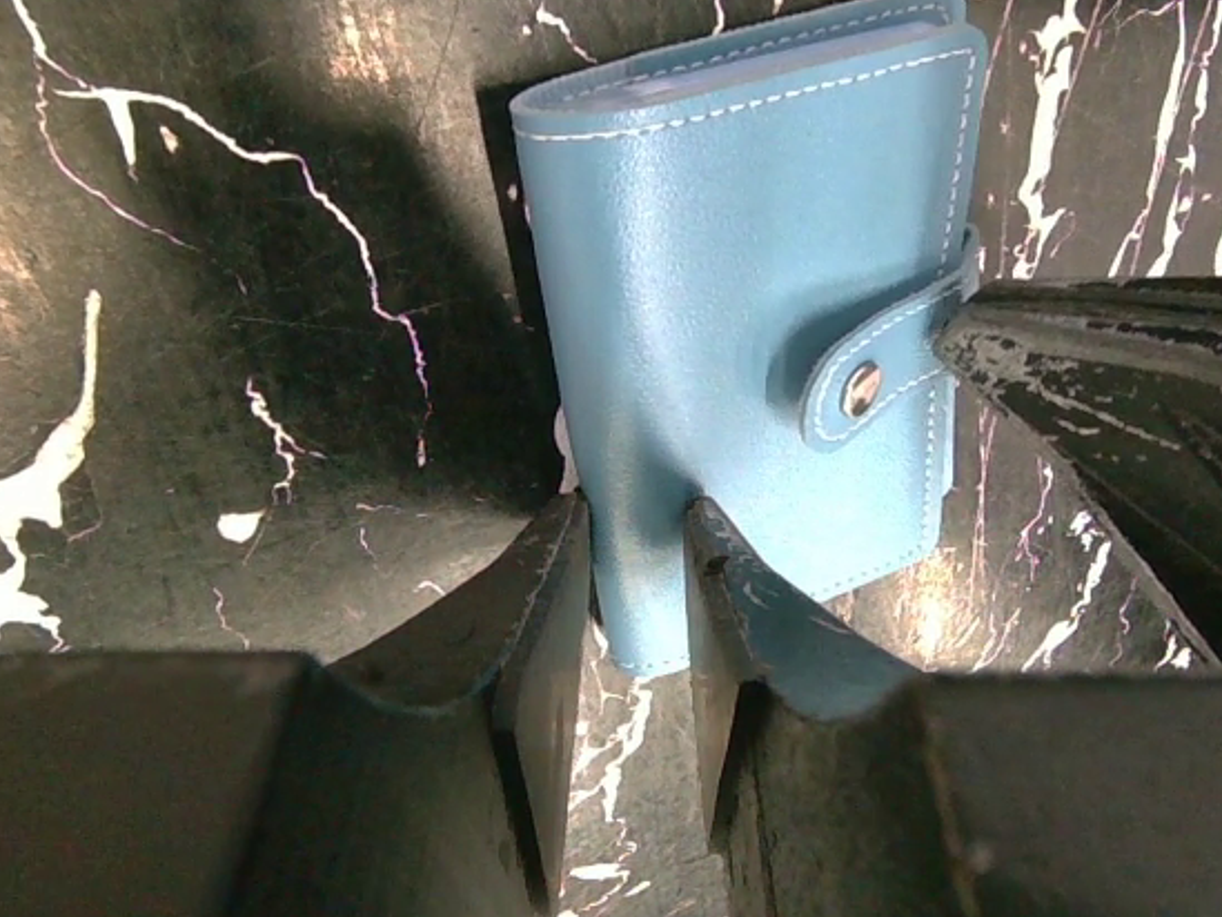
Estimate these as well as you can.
Does the card holder measure less than 10 centimetres from side to side?
a: No
b: Yes
b

Please identify which of the little strap and the card holder is nearest the camera.
a: the card holder
b: the little strap
a

